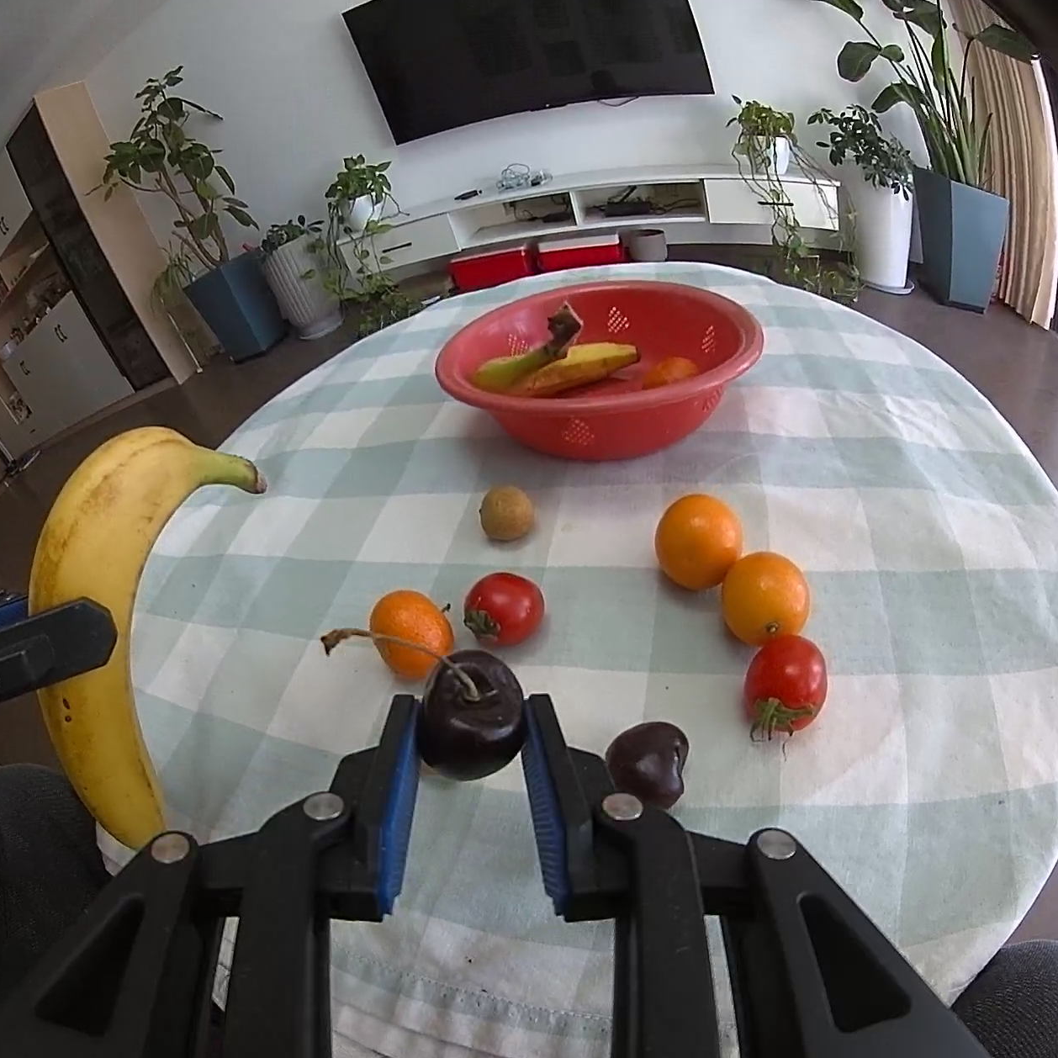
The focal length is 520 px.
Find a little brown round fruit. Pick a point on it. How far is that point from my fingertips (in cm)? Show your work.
Where the fingertips would meet: at (472, 721), depth ~ 12.9 cm
Little brown round fruit: at (507, 513), depth ~ 23.8 cm
Ahead = object depth - fingertip depth = 23.8 - 12.9 = 10.9 cm
Right of the fingertips ~ 1.7 cm
Down from the fingertips ~ -6.7 cm
Distance = sqrt(ahead**2 + right**2 + down**2) = sqrt(10.9**2 + 1.7**2 + (-6.7)**2) = 12.9 cm
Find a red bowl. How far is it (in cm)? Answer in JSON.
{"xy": [720, 332], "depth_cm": 25.9}
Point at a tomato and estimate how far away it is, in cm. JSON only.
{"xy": [787, 682], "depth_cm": 13.8}
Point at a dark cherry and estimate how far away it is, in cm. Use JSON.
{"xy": [472, 728], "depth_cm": 10.7}
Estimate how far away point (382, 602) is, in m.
0.202
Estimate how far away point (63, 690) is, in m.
0.103
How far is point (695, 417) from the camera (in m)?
0.233
